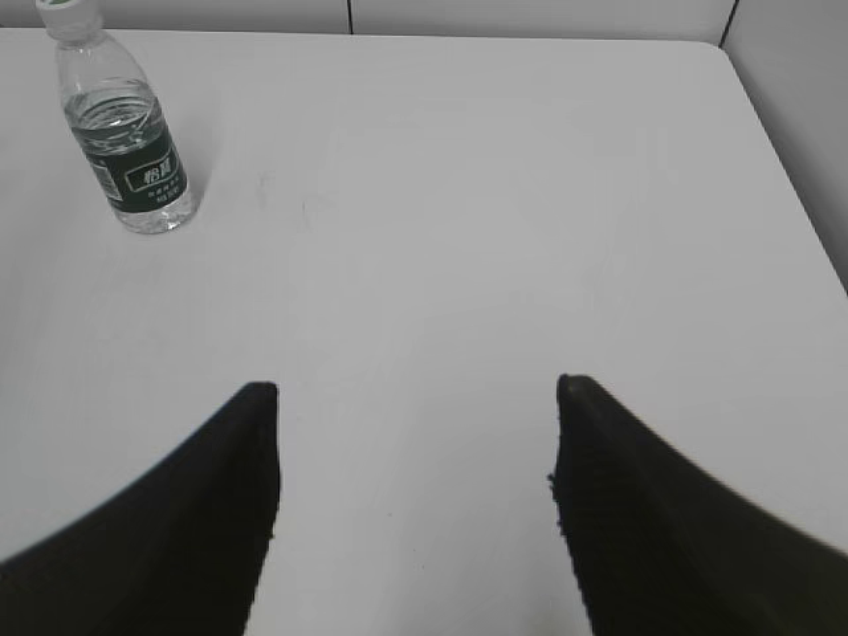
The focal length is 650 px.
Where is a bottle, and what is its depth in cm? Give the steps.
Pixel: (113, 111)
Edges: (72, 128), (152, 94)
Size in the image = sqrt((152 - 72)**2 + (128 - 94)**2) = 87 px
Physical size ~ 5.3 cm
Distance from the camera = focal length * physical size / size in the image = 650 * 5.3 / 87 = 39.6 cm
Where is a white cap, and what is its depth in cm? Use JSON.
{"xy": [69, 19], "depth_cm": 37.4}
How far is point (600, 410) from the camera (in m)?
0.103
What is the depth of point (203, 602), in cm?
8.0
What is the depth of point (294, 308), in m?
0.447
